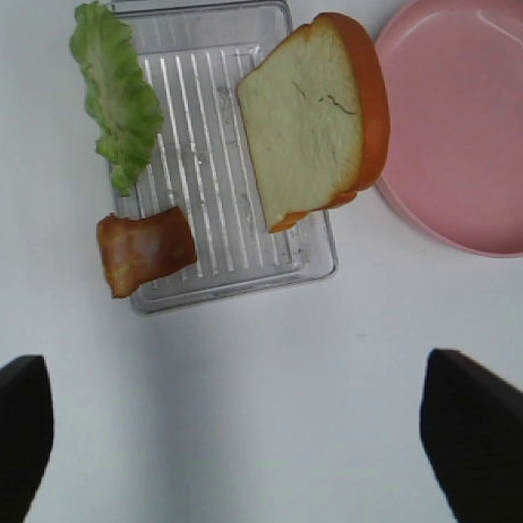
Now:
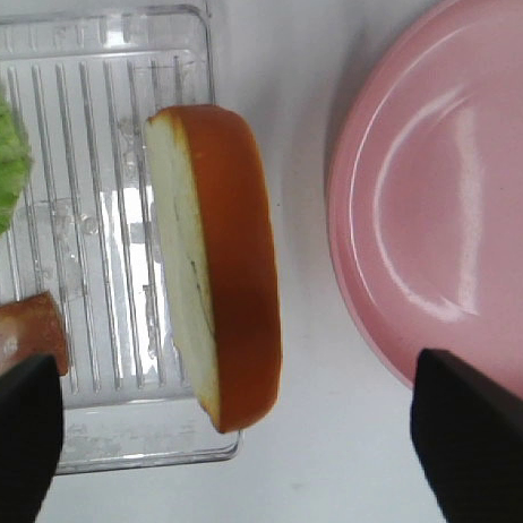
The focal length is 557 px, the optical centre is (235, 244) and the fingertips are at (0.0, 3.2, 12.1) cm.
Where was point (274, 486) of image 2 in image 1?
[346, 335]
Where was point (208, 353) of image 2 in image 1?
[348, 140]
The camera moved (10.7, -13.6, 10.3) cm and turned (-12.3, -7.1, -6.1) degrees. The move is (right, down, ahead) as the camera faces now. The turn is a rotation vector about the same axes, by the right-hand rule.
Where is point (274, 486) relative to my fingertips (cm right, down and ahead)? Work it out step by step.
Same point in image 1: (346, 335)
Lens distortion: small
With the camera's turn undone = (346, 335) rotated by (12.3, 7.1, 6.1) degrees = (414, 231)
Shift in y = 231 - 486 = -255 px
Pixels from centre = 231 - 244 = -13 px
Depth = (focal length × move down - pixels from centre × move ahead) / shift = (557 × (-13.6) - (-13) × 10.3) / (-255) = (-7575.2 - (-133.9)) / (-255) = -7441.3 / (-255) = 29.2 cm
Right of the camera ≈ 2.0 cm
Down from the camera ≈ 12.5 cm
Offset = (right, down, depth) - fingertips = (2.0, 12.5, 29.2) - (0.0, 3.2, 12.1) = (2.0, 9.3, 17.1) cm
Between the fingers? no
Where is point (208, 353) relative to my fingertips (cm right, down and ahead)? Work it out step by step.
Same point in image 1: (348, 140)
Lens distortion: small
With the camera's turn undone = (348, 140) rotated by (12.3, 7.1, 6.1) degrees = (451, 21)
Shift in y = 21 - 353 = -332 px
Pixels from centre = 21 - 244 = -223 px
Depth = (focal length × move down - pixels from centre × move ahead) / shift = (557 × (-13.6) - (-223) × 10.3) / (-332) = (-7575.2 - (-2296.9)) / (-332) = -5278.3 / (-332) = 15.9 cm
Right of the camera = (x - centre x) × depth / focal length = (208 - 235) × 15.9 / 557 = -0.8 cm
Down from the camera = (y - centre y) × depth / focal length = (353 - 244) × 15.9 / 557 = 3.1 cm
Offset = (right, down, depth) - fingertips = (-0.8, 3.1, 15.9) - (0.0, 3.2, 12.1) = (-0.8, -0.1, 3.8) cm
Between the fingers? no
